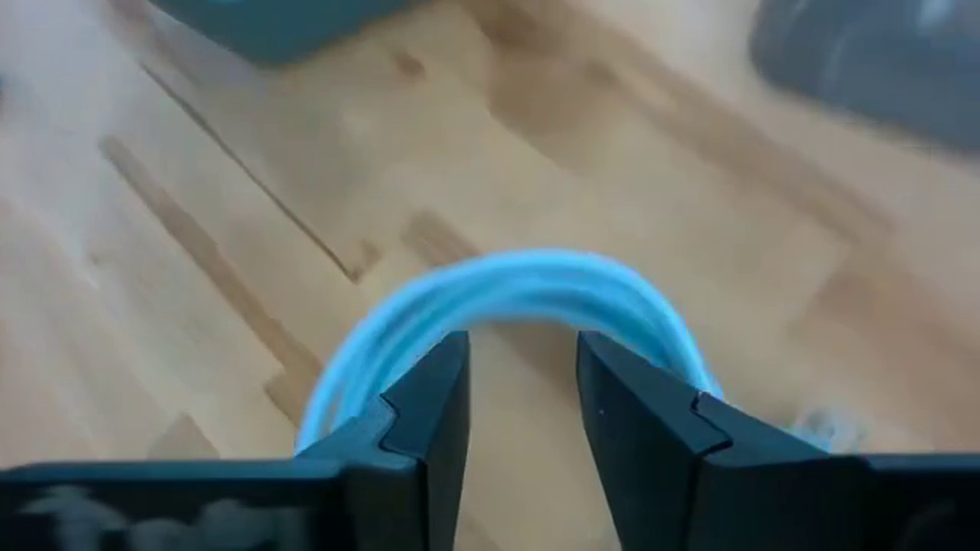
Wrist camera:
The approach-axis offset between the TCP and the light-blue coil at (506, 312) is 7.3 cm.
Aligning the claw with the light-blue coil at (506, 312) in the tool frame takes 0.4 cm to the left and 2.4 cm down.
